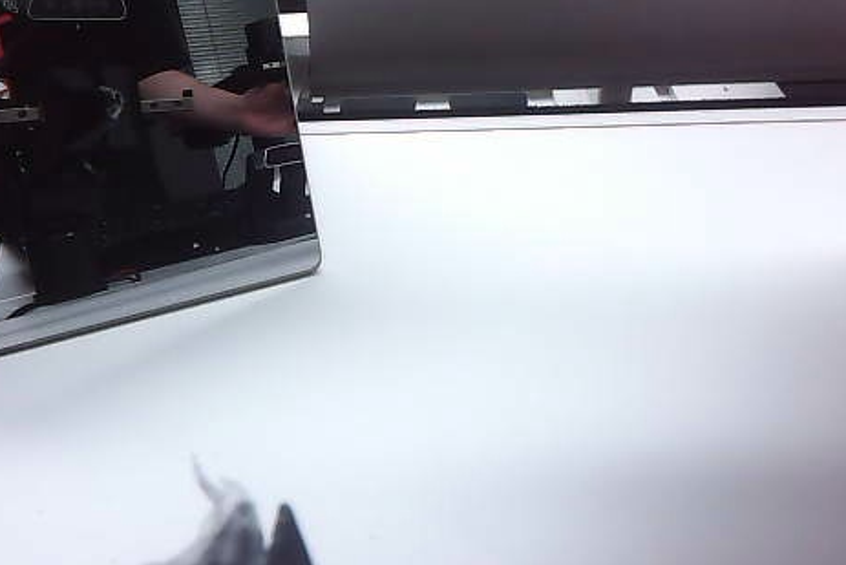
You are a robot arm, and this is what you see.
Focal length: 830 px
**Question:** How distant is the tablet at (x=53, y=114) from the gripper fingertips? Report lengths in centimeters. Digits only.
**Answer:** 25.4

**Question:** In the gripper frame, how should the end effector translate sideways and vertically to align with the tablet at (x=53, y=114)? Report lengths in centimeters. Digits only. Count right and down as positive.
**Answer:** [-10.2, 4.4]

